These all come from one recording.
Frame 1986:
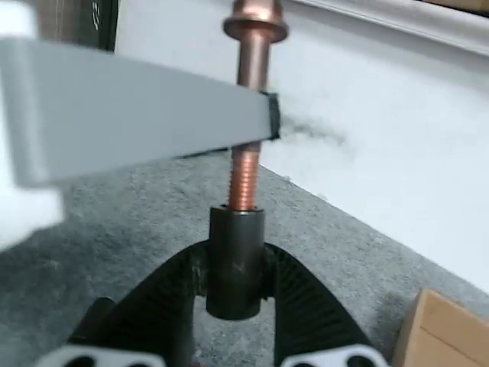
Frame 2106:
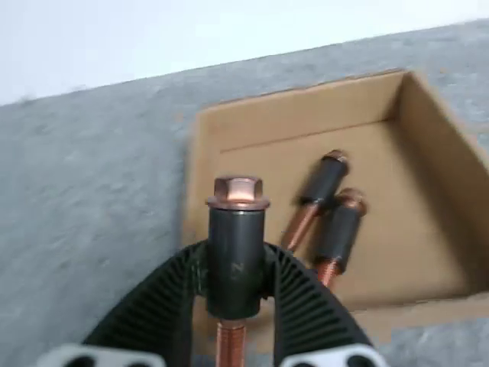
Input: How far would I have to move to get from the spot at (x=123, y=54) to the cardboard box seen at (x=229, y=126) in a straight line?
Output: 7.2 inches
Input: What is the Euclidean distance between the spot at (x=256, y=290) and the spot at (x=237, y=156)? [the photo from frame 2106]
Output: 6.6 inches
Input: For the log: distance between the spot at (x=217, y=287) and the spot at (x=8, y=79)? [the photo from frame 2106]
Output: 15.6 inches
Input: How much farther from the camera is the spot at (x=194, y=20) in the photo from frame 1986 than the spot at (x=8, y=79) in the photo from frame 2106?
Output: 8.1 inches
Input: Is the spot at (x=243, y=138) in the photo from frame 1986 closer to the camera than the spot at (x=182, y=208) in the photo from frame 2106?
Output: yes
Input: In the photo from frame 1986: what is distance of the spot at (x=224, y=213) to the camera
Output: 4.5 inches
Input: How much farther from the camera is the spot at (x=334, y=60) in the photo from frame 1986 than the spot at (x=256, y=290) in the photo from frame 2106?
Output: 13.7 inches
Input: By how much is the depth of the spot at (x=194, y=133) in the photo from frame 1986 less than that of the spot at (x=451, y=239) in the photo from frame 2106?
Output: 4.2 inches
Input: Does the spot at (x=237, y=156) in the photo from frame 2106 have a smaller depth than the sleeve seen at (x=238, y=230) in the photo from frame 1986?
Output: no
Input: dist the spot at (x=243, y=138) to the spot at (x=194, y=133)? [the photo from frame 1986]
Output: 0.9 inches
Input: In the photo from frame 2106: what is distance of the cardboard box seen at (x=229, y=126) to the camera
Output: 10.0 inches
